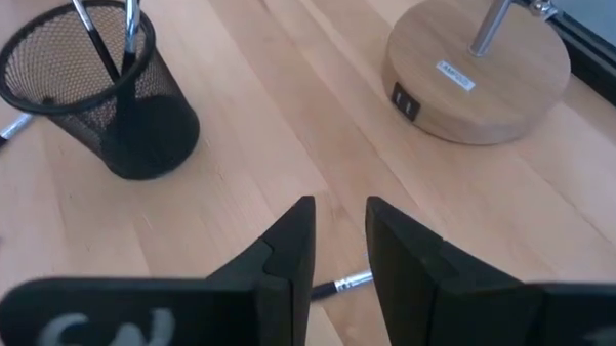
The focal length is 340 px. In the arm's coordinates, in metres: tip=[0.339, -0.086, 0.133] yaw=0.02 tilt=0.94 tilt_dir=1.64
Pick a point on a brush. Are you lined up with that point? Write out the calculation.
Brush: at (336, 284)
Going straight down, the gripper lands at: (341, 299)
Gap right in the image: about -0.003 m
Gap up in the image: about 0.010 m
Image right, in the arm's axes = (cos(yaw), sin(yaw)) = (cos(0.02), sin(0.02)) = (1.000, 0.020)
Image up, in the arm's axes = (-sin(yaw), cos(yaw)) = (-0.020, 1.000)
Move = gap right * image right + gap up * image up = -0.003 * (1.000, 0.020) + 0.010 * (-0.020, 1.000) = (-0.003, 0.010) m
New position = tip + move = (0.339, -0.086) + (-0.003, 0.010) = (0.336, -0.076) m
Length of the move = sqrt((-0.003)^2 + 0.010^2) = 0.010 m
Lined up (within 0.02 m)? 0.010 < 0.02, so yes
